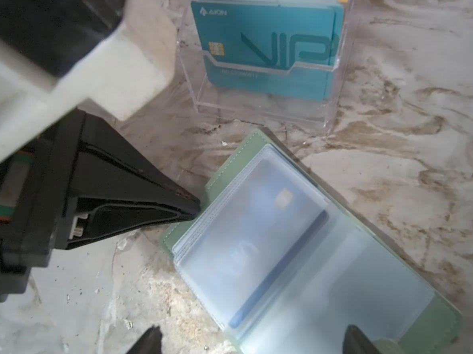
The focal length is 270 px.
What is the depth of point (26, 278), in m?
0.113
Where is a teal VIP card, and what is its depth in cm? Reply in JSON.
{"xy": [264, 35], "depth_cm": 16.3}
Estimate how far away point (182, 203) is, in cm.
16.7
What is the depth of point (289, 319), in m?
0.154
